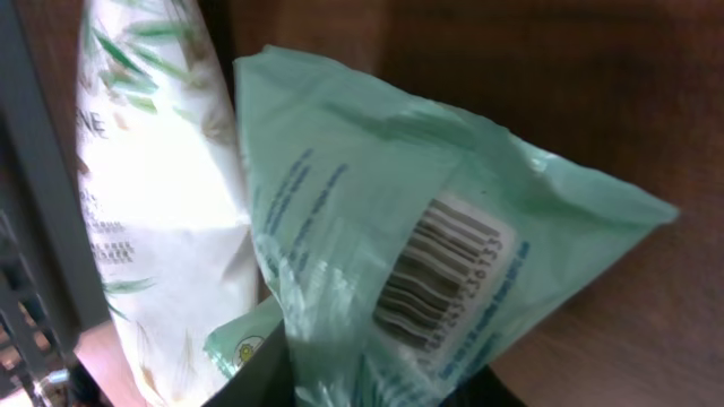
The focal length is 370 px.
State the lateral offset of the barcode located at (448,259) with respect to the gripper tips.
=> right 1.6 centimeters
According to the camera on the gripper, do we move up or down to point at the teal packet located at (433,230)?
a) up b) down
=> a)
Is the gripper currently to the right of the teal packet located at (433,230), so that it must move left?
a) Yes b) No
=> b)
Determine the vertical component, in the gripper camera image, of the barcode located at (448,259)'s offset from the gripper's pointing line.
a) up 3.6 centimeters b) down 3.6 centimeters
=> a)
